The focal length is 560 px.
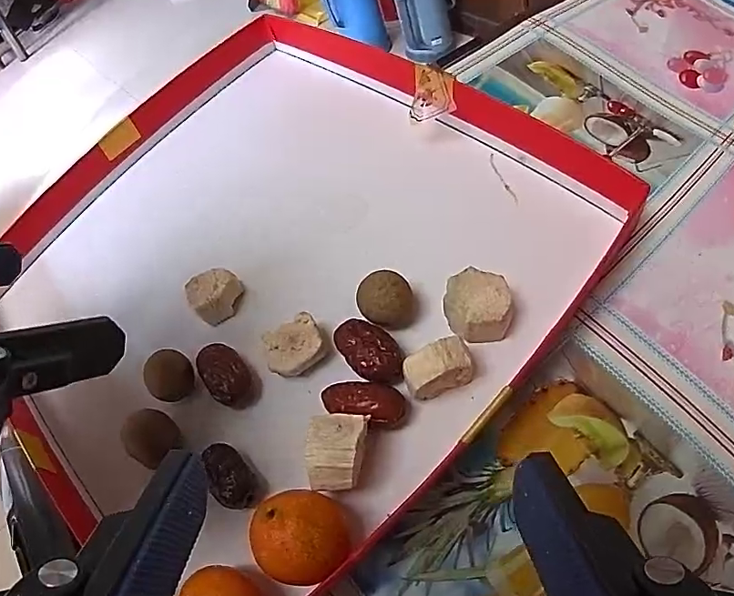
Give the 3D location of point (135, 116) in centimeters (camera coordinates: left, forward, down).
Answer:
(13.7, 30.1, -10.9)

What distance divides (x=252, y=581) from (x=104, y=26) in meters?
3.257

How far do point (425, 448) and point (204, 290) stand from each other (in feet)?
0.378

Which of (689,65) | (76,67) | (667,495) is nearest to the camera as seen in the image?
(667,495)

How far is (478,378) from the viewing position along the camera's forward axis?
0.210 m

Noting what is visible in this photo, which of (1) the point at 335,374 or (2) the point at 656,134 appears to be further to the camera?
(2) the point at 656,134

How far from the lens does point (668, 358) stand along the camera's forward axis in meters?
0.200

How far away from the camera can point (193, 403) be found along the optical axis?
0.738 feet

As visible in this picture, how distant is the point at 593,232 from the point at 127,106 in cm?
216.7

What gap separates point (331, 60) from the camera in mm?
318

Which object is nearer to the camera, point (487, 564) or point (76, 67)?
point (487, 564)

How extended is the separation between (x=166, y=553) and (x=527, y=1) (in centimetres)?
163.6

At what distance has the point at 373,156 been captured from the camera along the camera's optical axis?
0.919 feet

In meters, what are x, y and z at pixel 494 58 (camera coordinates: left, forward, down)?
(-0.077, 0.311, -0.145)

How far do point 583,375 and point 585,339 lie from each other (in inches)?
0.63

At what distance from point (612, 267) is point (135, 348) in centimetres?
22.0

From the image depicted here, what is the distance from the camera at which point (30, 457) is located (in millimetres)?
197

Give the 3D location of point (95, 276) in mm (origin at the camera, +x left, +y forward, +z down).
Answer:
(145, 276, -12)

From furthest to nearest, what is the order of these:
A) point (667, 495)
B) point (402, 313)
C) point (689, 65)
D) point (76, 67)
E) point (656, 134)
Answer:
point (76, 67) → point (689, 65) → point (656, 134) → point (402, 313) → point (667, 495)

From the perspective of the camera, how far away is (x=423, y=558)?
0.182 metres

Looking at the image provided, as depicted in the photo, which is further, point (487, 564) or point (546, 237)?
point (546, 237)

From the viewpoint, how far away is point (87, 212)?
30.5 cm

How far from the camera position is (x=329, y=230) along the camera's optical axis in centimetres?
26.0
